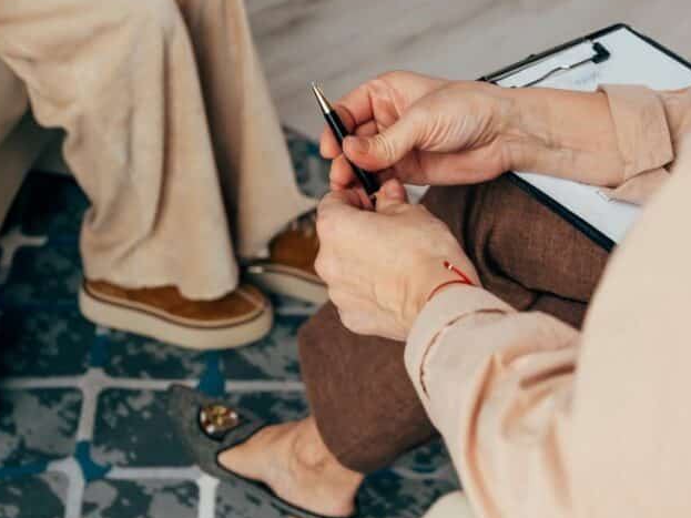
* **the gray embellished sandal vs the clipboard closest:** the clipboard
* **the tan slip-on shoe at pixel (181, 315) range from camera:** 6.9 ft
